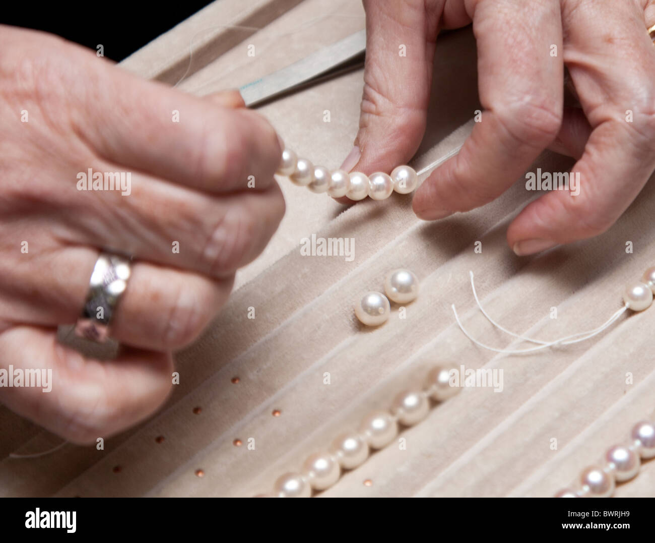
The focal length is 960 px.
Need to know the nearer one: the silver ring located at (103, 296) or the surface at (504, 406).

Of the silver ring located at (103, 296) and the surface at (504, 406), nearest the camera position is the silver ring located at (103, 296).

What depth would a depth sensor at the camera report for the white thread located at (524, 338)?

Measured from the camera, the white thread located at (524, 338) is 0.242 m away.

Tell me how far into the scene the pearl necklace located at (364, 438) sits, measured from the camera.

The range from the camera to the pearl necklace located at (364, 438) is 0.236 m.

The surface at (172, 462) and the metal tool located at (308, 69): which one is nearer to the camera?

Checking the surface at (172, 462) against the metal tool located at (308, 69), the one with less depth is the surface at (172, 462).

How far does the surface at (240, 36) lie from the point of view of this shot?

The camera is separated from the surface at (240, 36) by 0.314 m.

